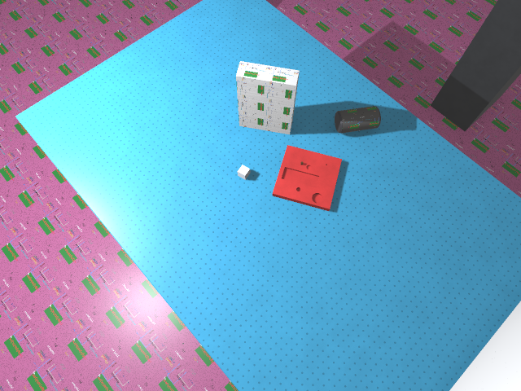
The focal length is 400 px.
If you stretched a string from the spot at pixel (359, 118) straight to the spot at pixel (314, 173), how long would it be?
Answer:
about 21 centimetres
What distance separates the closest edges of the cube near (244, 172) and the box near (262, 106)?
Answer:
about 14 centimetres
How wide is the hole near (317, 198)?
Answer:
about 3 centimetres
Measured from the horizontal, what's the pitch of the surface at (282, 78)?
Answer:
about 1 deg
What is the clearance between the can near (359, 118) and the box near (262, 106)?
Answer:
about 13 centimetres
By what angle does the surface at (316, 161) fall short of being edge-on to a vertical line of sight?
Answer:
about 90 deg
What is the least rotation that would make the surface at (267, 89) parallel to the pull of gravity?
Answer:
about 0 deg
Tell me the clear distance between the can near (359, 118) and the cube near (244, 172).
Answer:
about 29 centimetres
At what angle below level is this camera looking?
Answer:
about 66 deg
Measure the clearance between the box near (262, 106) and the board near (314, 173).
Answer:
about 5 centimetres
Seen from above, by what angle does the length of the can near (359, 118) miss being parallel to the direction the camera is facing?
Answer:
about 79 deg
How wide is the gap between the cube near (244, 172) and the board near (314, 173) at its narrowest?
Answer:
about 8 centimetres
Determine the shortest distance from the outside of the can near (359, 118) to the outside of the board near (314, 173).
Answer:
about 8 centimetres
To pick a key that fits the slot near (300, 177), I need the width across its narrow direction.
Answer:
about 4 centimetres
